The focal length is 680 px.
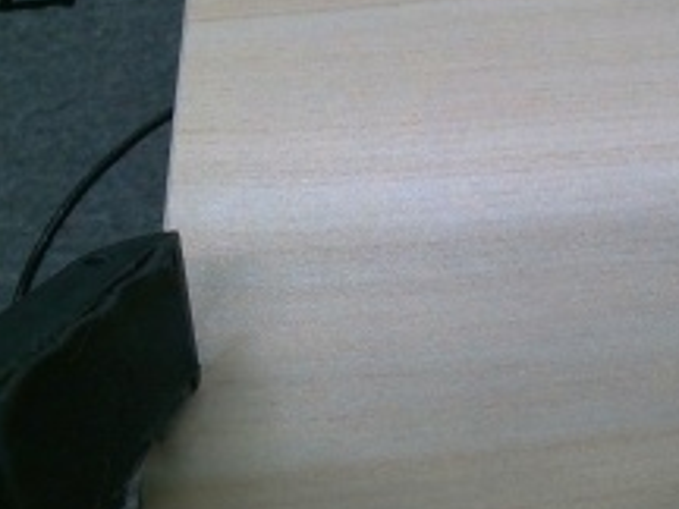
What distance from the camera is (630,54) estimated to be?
0.378 feet

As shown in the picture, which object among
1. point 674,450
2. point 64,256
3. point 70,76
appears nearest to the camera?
point 674,450

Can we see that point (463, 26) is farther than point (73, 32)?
No

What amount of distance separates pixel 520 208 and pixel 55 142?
93.3cm

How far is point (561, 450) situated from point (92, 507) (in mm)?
56

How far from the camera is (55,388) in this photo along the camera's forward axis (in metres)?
0.067

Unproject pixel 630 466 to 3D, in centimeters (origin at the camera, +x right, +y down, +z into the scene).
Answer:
(3.9, 2.9, 8.7)

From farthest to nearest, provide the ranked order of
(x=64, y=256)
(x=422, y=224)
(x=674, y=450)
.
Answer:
(x=64, y=256)
(x=422, y=224)
(x=674, y=450)

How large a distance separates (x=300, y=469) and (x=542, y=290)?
4.3 cm

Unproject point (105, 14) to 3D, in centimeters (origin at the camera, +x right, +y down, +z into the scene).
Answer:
(-32.9, -34.6, 103.6)

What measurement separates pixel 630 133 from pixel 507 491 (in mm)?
61

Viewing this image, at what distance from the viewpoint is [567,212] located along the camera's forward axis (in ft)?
0.342

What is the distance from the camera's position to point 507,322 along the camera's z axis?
0.099 metres

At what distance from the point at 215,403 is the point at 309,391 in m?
0.013

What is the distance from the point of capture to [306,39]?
0.128 metres

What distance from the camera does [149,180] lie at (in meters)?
0.899

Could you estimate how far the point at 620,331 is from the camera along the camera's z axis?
0.095 m

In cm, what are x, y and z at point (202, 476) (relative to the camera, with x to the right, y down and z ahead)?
(-1.8, 3.0, 9.8)

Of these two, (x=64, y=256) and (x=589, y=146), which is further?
(x=64, y=256)

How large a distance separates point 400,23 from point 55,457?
0.093 meters

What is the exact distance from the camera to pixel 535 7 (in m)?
0.123

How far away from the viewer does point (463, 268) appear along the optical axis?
0.339ft
